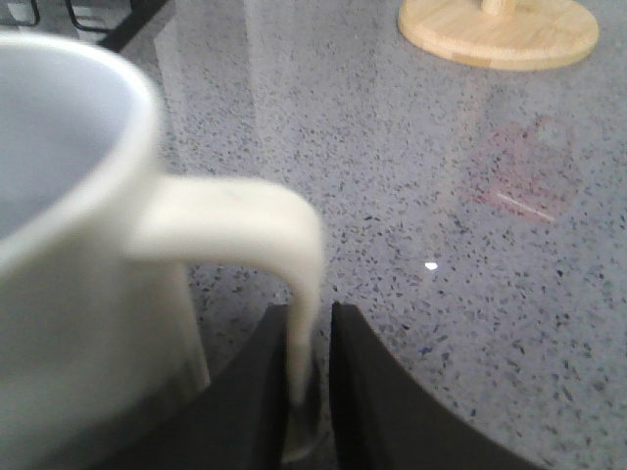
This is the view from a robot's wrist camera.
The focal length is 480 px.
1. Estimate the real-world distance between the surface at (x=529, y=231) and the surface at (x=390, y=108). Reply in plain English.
Around 109 millimeters.
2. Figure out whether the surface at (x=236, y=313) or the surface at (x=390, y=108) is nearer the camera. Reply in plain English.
Pretty sure it's the surface at (x=236, y=313).
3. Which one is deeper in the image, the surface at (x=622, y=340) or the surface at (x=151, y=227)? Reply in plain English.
The surface at (x=622, y=340) is the more distant one.
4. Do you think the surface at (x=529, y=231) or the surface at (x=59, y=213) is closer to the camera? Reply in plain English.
The surface at (x=59, y=213) is nearer the lens.
